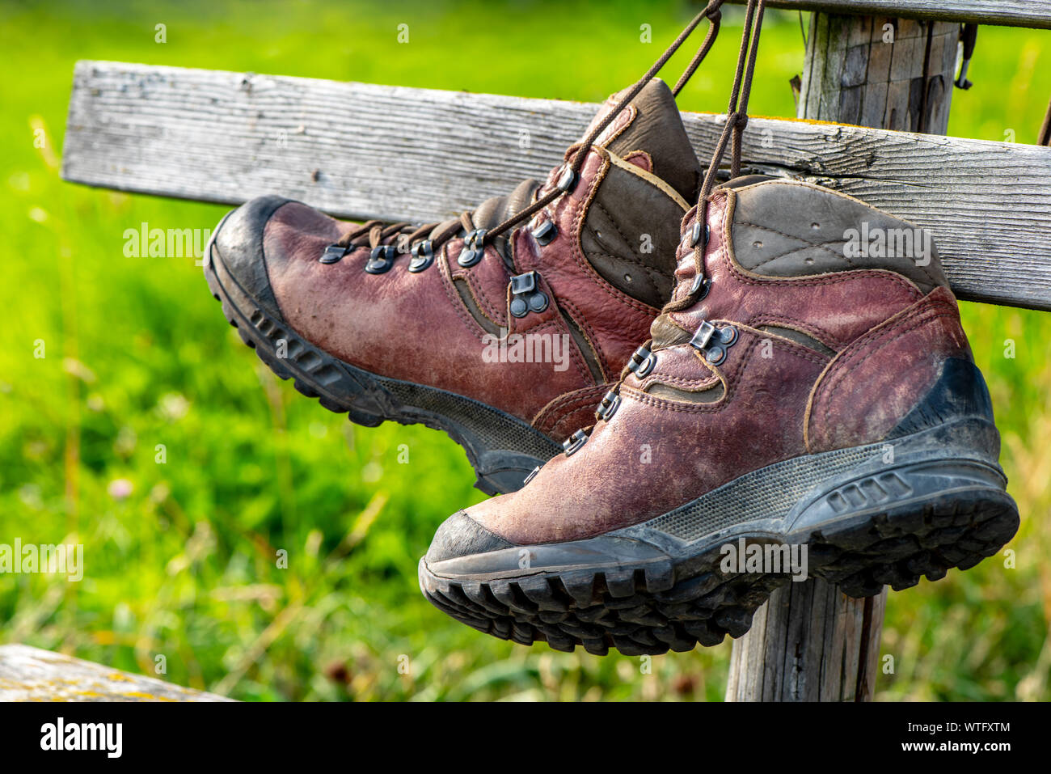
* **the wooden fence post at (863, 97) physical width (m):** 0.083
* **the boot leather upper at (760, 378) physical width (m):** 0.113
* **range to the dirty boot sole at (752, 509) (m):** 0.681
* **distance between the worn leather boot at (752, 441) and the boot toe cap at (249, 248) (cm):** 32.3
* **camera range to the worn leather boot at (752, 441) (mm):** 681
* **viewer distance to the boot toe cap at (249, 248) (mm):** 827
